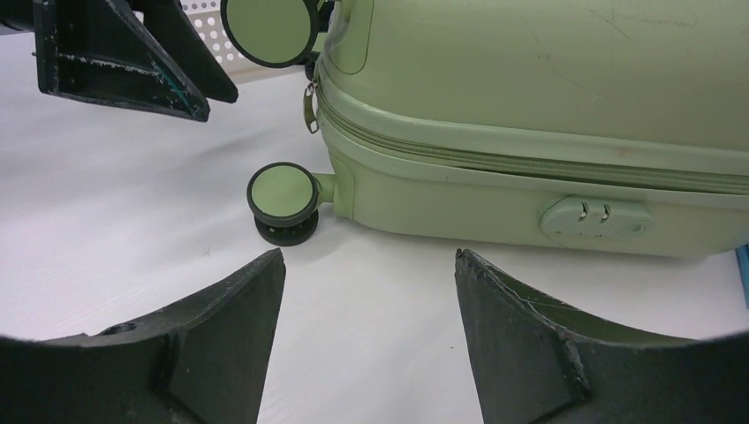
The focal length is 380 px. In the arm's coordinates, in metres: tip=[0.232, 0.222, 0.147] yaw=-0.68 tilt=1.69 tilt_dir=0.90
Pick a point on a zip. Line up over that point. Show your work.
Zip: at (547, 168)
Going straight down, the gripper lands at: (341, 393)
Offset right in the image ~ 0.118 m
Offset up in the image ~ 0.102 m
Image right, in the arm's axes = (cos(yaw), sin(yaw)) = (cos(-0.68), sin(-0.68)) = (0.778, -0.629)
Image up, in the arm's axes = (-sin(yaw), cos(yaw)) = (0.629, 0.778)
Move = offset right * image right + offset up * image up = 0.118 * (0.778, -0.629) + 0.102 * (0.629, 0.778) = (0.156, 0.005) m
Goal = tip + move = (0.232, 0.222) + (0.156, 0.005) = (0.388, 0.227) m
Length of the move = sqrt(0.156**2 + 0.005**2) = 0.156 m
Lined up already (within 0.02 m)? 0.156 >= 0.02, so no
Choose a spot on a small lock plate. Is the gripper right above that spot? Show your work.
Small lock plate: at (584, 216)
Going straight down, the gripper lands at: (341, 393)
Offset right in the image ~ 0.163 m
Offset up in the image ~ 0.098 m
Image right, in the arm's axes = (cos(yaw), sin(yaw)) = (cos(-0.68), sin(-0.68)) = (0.778, -0.629)
Image up, in the arm's axes = (-sin(yaw), cos(yaw)) = (0.629, 0.778)
Move = offset right * image right + offset up * image up = 0.163 * (0.778, -0.629) + 0.098 * (0.629, 0.778) = (0.188, -0.026) m
Goal = tip + move = (0.232, 0.222) + (0.188, -0.026) = (0.420, 0.196) m
Length of the move = sqrt(0.188**2 + (-0.026)**2) = 0.190 m
Lined up (within 0.02 m)? 0.190 >= 0.02, so no
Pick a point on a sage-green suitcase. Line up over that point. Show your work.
Sage-green suitcase: at (532, 121)
Going straight down, the gripper lands at: (341, 393)
Offset right in the image ~ 0.096 m
Offset up in the image ~ 0.105 m
Image right, in the arm's axes = (cos(yaw), sin(yaw)) = (cos(-0.68), sin(-0.68)) = (0.778, -0.629)
Image up, in the arm's axes = (-sin(yaw), cos(yaw)) = (0.629, 0.778)
Move = offset right * image right + offset up * image up = 0.096 * (0.778, -0.629) + 0.105 * (0.629, 0.778) = (0.141, 0.021) m
Goal = tip + move = (0.232, 0.222) + (0.141, 0.021) = (0.373, 0.243) m
Length of the move = sqrt(0.141**2 + 0.021**2) = 0.143 m
Lined up already (within 0.02 m)? 0.143 >= 0.02, so no
